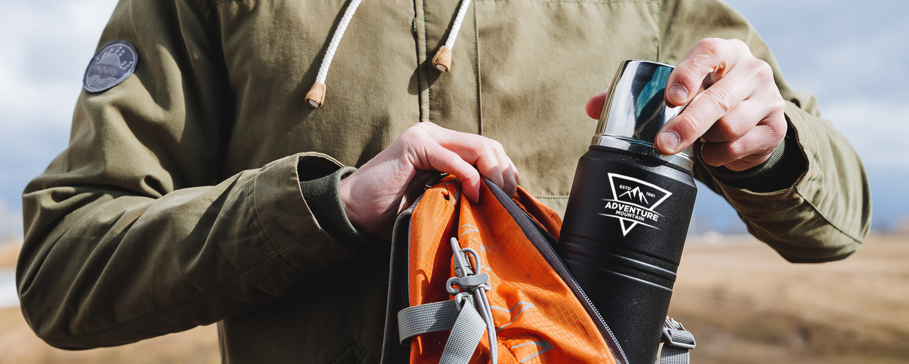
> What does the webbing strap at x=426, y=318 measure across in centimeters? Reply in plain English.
The webbing strap at x=426, y=318: about 2.0cm.
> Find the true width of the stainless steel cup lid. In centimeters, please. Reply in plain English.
About 7.5cm.
